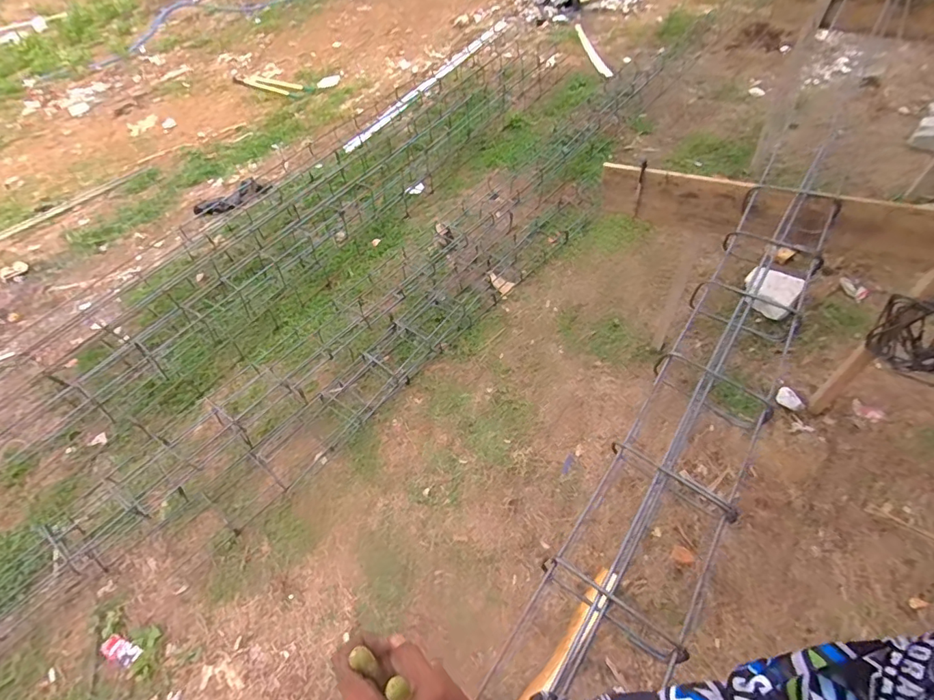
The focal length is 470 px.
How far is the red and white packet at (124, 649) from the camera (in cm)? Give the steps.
Edge pixels: (102, 643), (136, 661)
True span ≈ 11.3 cm
Span in the image = √((136 − 102)² + (661 − 643)²) = 38 px
Distance from the camera = focal length × true span ÷ span in the image = 470 × 11.3 ÷ 38 = 139.8 cm
